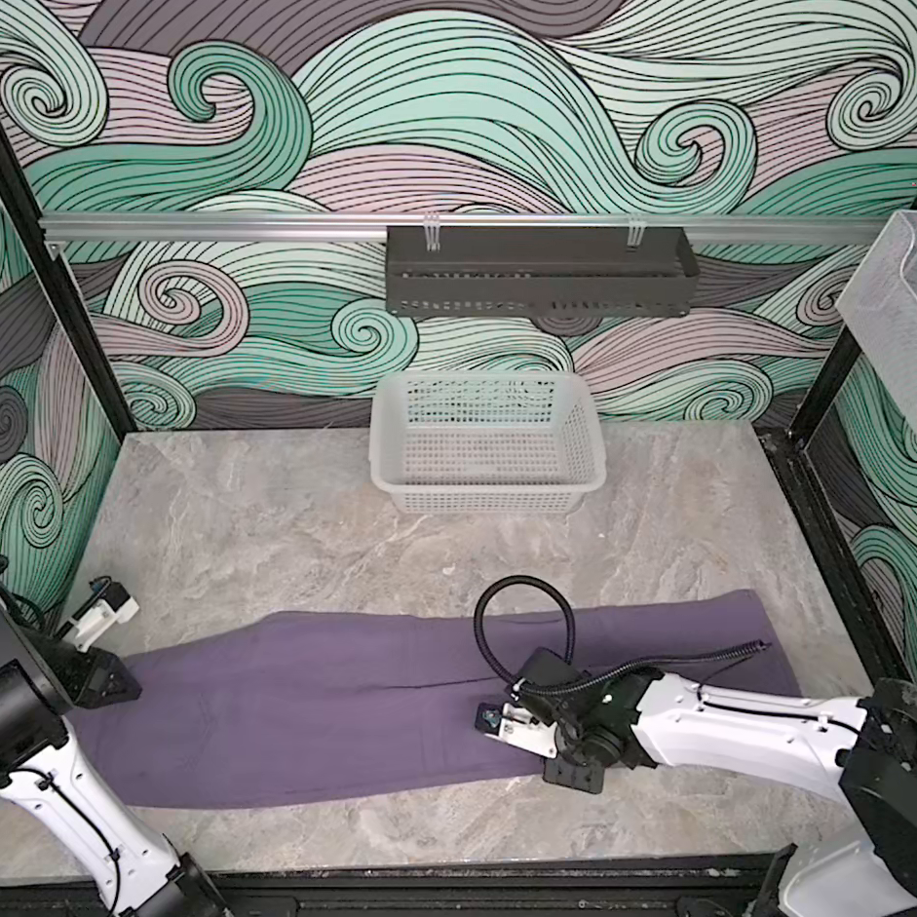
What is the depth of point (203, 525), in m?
1.11
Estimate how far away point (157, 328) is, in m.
1.12
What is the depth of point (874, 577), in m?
1.08
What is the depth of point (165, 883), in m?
0.64
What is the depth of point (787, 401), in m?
1.23
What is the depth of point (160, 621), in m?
1.00
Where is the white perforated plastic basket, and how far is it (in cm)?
(439, 441), 121.9 cm
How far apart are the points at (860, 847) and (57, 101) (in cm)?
112.4
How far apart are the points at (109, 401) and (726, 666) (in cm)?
104.5
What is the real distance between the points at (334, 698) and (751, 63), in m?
0.93
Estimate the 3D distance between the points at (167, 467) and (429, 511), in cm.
45.6
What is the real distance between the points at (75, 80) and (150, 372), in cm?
45.4
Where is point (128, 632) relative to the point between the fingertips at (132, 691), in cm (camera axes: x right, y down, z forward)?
-3.3, -6.3, 6.5
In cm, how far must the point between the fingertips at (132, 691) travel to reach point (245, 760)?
18.2
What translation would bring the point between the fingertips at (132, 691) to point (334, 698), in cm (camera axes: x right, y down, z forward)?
26.2, 0.9, 0.0
